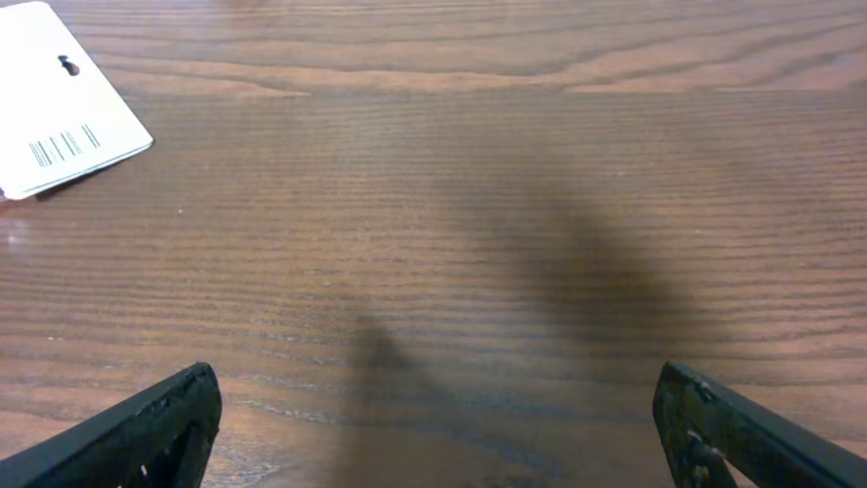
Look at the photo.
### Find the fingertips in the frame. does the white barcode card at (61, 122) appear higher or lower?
higher

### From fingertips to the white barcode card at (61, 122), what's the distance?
about 25.8 centimeters

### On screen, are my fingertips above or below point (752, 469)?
above

